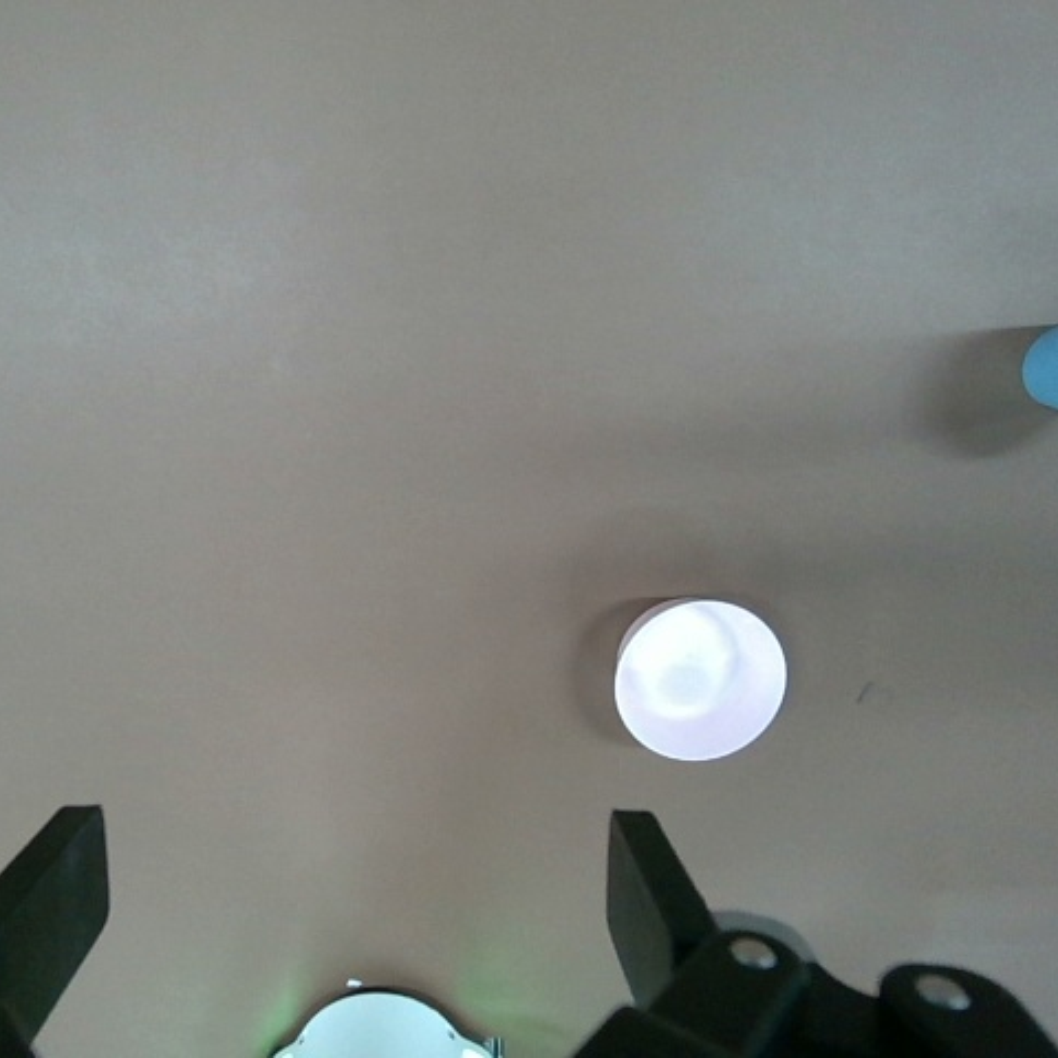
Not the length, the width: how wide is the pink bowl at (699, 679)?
approximately 12.2 centimeters
